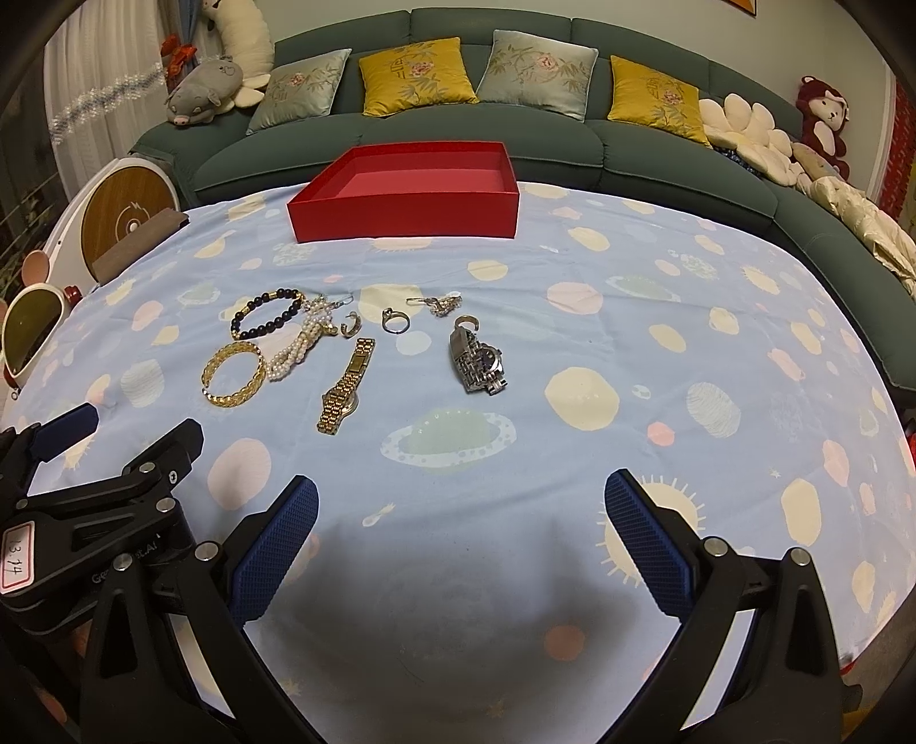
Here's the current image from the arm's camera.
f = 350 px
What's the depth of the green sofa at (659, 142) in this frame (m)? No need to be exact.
0.80
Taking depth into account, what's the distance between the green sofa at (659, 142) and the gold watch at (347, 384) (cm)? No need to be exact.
116
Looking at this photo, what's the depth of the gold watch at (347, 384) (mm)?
216
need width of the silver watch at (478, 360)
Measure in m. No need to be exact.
0.03
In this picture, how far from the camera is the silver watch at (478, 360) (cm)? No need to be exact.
22
